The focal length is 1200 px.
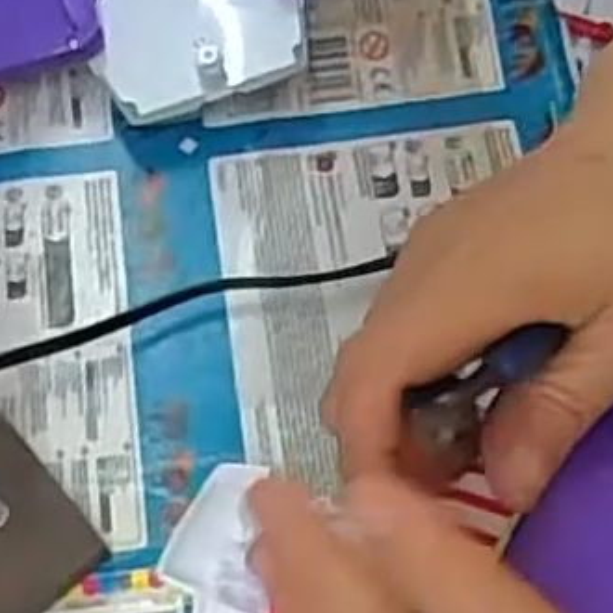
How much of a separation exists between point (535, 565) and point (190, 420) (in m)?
0.145

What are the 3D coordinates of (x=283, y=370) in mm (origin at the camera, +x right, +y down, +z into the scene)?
(-8, 21, 391)

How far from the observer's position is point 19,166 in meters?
0.419

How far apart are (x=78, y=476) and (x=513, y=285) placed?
0.168 m

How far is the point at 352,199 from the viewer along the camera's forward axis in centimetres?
42.1

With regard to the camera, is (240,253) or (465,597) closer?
(465,597)

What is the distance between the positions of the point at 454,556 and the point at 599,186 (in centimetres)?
9.9

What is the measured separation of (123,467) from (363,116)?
5.96 inches

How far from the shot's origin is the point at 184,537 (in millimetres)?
350

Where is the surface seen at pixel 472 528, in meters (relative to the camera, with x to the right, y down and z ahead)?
(0.036, 0.048, 0.271)

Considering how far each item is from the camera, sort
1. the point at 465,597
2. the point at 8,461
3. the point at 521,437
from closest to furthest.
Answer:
the point at 465,597 < the point at 521,437 < the point at 8,461

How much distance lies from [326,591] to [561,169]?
0.112 metres

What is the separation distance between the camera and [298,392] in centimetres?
38.9

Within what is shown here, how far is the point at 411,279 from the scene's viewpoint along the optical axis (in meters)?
0.278

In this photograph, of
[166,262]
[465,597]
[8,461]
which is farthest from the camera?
[166,262]

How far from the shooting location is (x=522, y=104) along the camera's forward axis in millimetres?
431

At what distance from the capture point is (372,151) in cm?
42.7

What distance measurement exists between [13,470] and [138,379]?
0.053 meters

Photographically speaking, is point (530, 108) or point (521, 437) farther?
point (530, 108)

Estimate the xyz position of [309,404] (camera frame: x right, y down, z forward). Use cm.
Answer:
(0.1, 3.1, 38.8)

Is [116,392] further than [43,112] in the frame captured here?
No

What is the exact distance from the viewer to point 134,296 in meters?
0.398

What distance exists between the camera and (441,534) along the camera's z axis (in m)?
0.230
